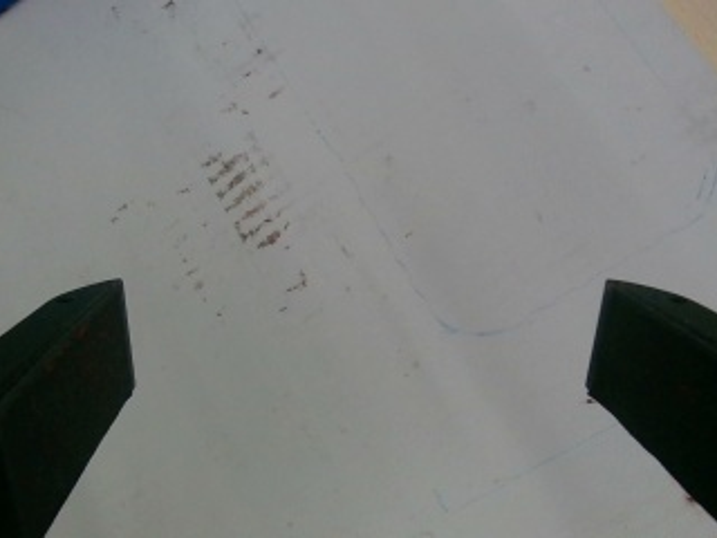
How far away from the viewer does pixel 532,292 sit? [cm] 28.7 cm
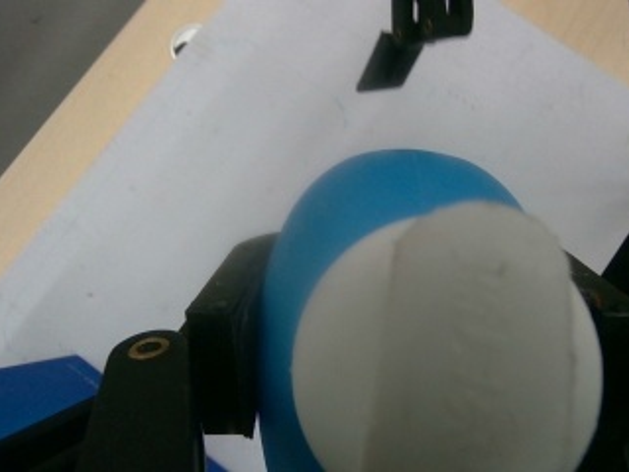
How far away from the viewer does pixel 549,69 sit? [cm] 43.7 cm
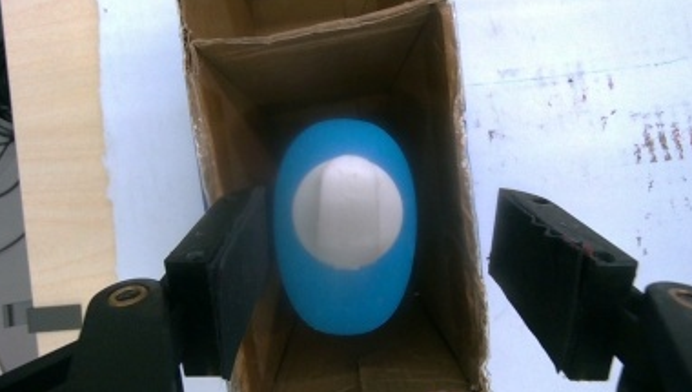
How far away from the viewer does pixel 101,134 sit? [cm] 32.0 cm
